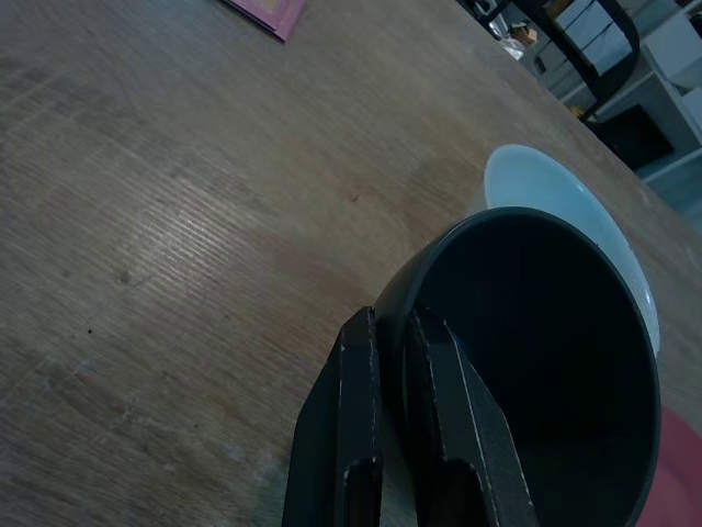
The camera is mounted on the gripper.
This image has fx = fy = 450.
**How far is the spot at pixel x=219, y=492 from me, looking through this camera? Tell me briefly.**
It's 14.3 cm away.

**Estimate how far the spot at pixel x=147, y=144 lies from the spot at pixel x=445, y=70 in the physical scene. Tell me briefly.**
29.5 cm or so.

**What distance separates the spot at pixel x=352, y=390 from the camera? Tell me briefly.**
7.4 cm, roughly.

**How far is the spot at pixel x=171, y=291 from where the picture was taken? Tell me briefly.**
Approximately 16.5 cm.

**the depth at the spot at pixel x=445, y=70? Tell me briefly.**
Estimated at 39.9 cm.

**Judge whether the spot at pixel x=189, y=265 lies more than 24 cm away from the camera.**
no

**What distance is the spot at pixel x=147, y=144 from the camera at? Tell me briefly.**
The spot at pixel x=147, y=144 sits about 19.0 cm away.

